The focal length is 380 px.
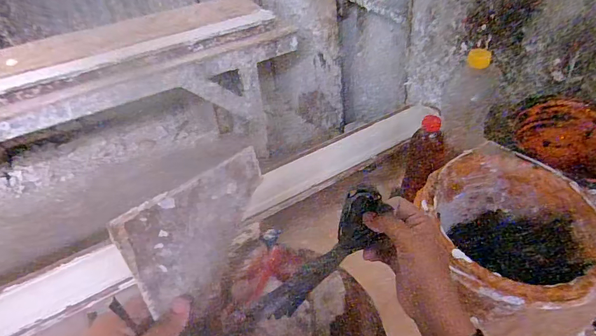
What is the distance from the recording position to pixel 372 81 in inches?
76.20

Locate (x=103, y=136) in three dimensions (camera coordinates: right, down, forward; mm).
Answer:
(-1191, -193, 2381)

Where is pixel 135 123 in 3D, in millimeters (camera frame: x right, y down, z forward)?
(-1016, -280, 2424)

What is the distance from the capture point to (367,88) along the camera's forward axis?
197.8 cm

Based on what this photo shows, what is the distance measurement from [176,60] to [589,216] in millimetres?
1376

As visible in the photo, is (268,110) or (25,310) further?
(268,110)

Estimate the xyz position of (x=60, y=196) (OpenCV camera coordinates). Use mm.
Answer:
(-1421, 171, 2325)

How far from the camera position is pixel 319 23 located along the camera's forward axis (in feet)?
6.465

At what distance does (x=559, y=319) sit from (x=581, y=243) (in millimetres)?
132

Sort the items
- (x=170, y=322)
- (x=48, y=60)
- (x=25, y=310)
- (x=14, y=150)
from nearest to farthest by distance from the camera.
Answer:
(x=170, y=322) → (x=25, y=310) → (x=48, y=60) → (x=14, y=150)

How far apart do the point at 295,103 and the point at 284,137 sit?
0.242 meters

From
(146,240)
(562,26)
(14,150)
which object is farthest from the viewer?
(14,150)

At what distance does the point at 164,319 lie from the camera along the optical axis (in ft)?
0.993

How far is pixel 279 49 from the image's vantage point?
1.729 m

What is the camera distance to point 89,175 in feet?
7.810

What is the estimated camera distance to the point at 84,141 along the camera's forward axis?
2348 millimetres

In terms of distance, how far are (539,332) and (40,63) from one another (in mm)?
1944

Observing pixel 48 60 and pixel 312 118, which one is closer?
pixel 48 60

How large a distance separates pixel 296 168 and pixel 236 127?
1.548 m

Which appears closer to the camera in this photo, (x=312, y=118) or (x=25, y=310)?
(x=25, y=310)

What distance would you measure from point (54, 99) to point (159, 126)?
1.129m

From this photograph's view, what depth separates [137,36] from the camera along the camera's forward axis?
68.89 inches

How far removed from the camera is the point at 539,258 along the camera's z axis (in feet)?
1.949
